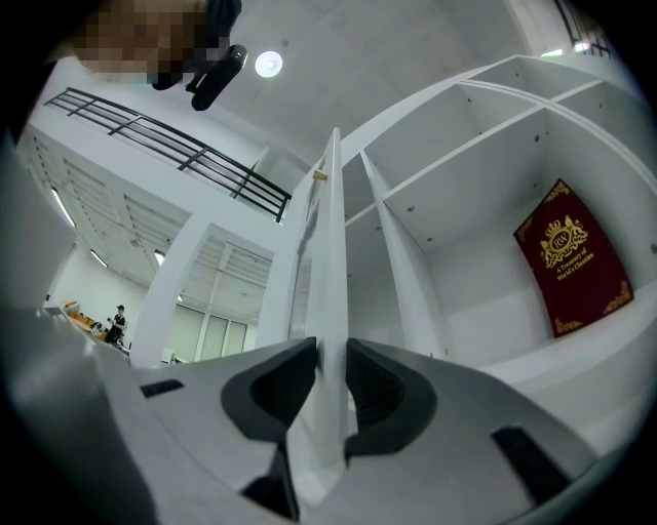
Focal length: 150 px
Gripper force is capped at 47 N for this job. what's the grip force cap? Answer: 47 N
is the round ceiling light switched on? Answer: yes, it's lit
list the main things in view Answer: gripper, cabinet, book, railing, ceiling light, people
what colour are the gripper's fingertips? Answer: The gripper's fingertips are black.
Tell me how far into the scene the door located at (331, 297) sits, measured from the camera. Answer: 12.3 cm
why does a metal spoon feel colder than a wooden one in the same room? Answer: Metal conducts heat away from your hand faster than wood does.
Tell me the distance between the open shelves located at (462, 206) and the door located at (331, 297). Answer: 36.3 cm
